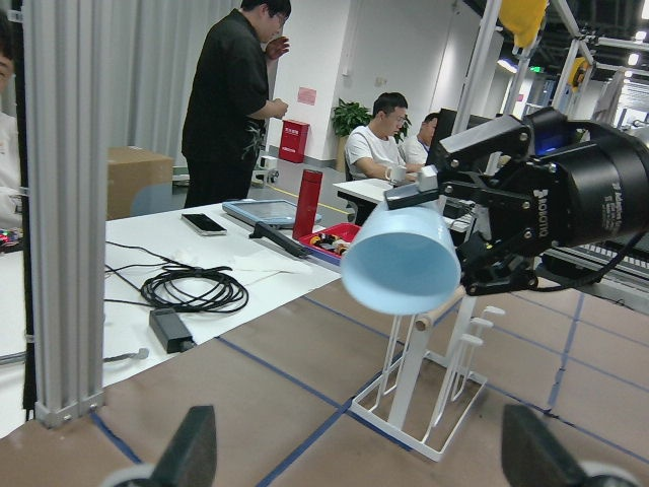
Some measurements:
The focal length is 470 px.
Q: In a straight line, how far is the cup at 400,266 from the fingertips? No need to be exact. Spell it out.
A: twenty-three centimetres
